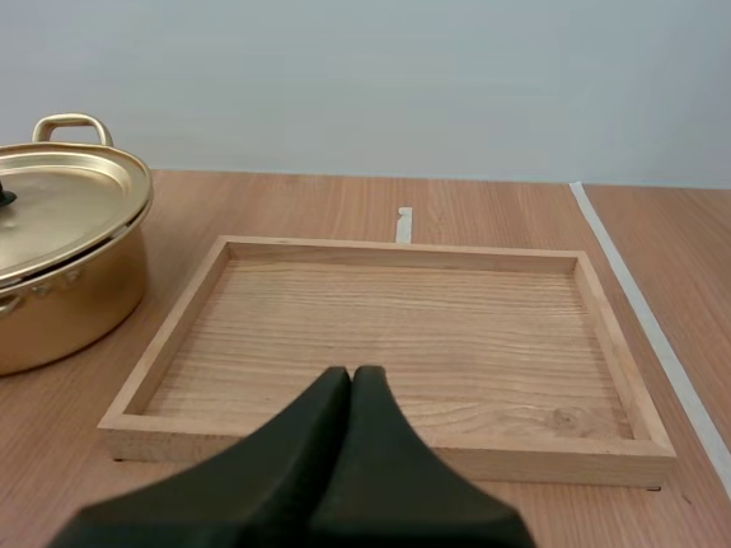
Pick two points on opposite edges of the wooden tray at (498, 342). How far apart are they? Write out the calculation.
Physical size ≈ 26.0 cm
Edge pixels: (147, 348), (638, 370)
Size in the image = √((638 - 147)² + (370 - 348)²) = 491 px
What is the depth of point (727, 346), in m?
0.30
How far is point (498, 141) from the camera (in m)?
0.46
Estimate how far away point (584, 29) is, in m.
0.40
